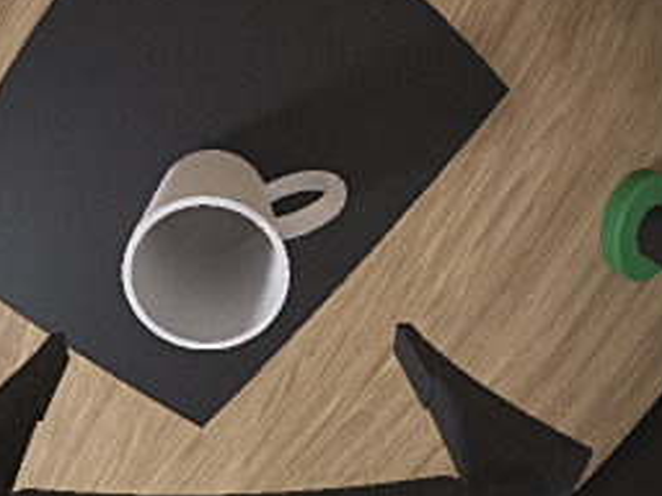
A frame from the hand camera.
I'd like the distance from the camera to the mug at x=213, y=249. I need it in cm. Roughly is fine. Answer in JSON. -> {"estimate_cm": 30}
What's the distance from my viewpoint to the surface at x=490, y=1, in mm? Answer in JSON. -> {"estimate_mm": 280}
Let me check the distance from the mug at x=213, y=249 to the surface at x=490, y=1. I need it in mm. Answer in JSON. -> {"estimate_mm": 236}
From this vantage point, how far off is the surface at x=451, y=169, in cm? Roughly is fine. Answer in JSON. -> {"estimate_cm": 31}
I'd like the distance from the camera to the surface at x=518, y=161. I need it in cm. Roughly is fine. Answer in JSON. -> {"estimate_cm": 32}
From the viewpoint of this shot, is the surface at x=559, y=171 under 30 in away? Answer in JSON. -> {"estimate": true}
